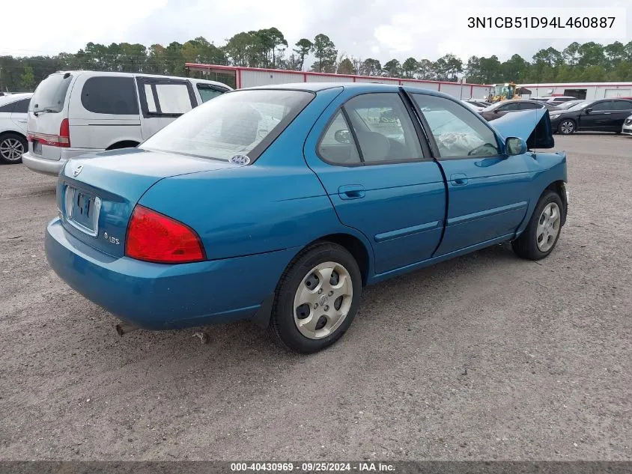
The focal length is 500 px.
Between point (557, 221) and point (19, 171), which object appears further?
point (19, 171)

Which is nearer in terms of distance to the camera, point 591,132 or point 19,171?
point 19,171

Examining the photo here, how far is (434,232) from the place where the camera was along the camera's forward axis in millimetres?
3579

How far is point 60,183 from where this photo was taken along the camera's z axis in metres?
3.14

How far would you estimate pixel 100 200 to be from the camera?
2.61 metres

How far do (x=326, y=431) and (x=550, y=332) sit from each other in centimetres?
187

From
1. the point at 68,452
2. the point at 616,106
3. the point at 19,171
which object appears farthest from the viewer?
the point at 616,106

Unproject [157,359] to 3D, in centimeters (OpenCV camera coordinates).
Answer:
(-95, 74, 300)

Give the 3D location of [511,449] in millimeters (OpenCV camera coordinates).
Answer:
(894, 974, 2294)

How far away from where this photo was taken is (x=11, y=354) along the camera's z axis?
302 centimetres

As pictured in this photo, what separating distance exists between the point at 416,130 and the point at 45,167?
17.9 feet

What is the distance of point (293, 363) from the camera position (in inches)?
118

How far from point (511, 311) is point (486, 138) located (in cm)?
142

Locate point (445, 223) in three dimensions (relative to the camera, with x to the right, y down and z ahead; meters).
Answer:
(0.94, -0.10, 3.63)

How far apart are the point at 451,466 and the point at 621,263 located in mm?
3620

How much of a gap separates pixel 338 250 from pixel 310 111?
2.79 feet

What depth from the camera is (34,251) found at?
16.0ft

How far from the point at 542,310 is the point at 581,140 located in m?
17.9

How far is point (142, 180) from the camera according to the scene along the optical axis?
249cm

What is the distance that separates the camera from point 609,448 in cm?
231

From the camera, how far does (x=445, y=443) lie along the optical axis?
7.63ft

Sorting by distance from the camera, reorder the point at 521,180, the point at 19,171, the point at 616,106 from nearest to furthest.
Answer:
the point at 521,180 → the point at 19,171 → the point at 616,106
